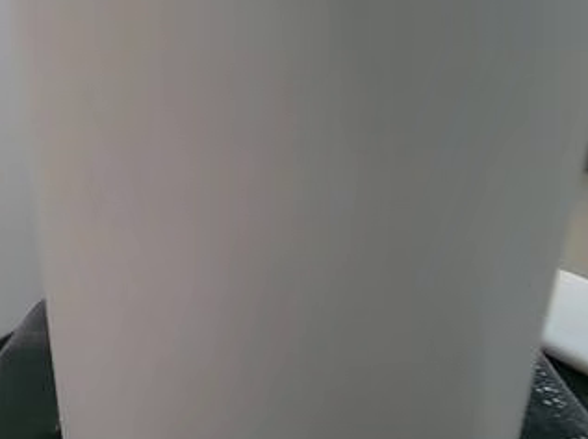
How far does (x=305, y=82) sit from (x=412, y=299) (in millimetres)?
19

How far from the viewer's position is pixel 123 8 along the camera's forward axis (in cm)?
5.3

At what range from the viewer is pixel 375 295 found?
6.1cm

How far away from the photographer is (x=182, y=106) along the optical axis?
5.5 cm

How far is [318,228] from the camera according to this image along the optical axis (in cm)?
5.8

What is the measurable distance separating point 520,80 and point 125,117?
1.13 inches

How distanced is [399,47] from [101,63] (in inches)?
0.84

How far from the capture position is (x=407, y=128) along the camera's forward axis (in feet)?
0.185

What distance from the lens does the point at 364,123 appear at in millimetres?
56

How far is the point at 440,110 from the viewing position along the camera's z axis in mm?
57

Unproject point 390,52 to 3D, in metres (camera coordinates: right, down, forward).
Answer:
(0.007, -0.011, 0.054)

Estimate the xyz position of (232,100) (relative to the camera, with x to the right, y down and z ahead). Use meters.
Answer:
(-0.004, -0.008, 0.054)

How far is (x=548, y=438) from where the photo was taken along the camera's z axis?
0.222 feet

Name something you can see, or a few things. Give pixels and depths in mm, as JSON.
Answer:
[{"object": "leg", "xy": [303, 238], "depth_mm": 58}]

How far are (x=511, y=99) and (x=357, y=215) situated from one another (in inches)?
0.54
